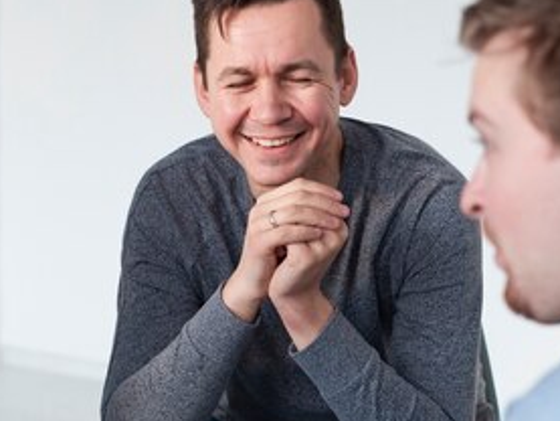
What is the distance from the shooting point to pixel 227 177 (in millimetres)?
2452

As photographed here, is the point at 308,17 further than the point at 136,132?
No

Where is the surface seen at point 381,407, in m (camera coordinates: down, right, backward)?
(0.25, 0.13, -2.16)

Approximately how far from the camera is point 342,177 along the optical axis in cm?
241

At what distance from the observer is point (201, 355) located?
7.20ft

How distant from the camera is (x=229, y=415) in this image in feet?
8.07

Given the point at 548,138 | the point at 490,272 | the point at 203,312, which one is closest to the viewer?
the point at 548,138

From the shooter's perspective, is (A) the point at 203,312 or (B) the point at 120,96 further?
(B) the point at 120,96

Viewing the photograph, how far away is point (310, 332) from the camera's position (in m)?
2.16

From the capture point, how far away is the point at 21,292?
18.1 ft

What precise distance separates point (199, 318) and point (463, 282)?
0.37m

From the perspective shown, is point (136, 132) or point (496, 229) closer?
point (496, 229)

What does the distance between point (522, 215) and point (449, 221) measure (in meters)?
0.96

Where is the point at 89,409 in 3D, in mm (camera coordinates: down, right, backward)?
(586, -559, -5036)

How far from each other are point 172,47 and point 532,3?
3.69 metres

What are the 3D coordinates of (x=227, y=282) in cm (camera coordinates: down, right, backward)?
(9, -7, -221)

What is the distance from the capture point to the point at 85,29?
5.23 metres

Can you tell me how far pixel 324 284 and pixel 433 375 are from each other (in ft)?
0.71

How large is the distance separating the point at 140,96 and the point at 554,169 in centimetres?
382

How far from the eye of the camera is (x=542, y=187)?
136 centimetres

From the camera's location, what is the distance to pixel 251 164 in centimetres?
234

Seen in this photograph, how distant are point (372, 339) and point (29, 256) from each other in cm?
327

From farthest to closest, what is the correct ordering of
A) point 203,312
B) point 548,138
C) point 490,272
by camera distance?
point 490,272
point 203,312
point 548,138
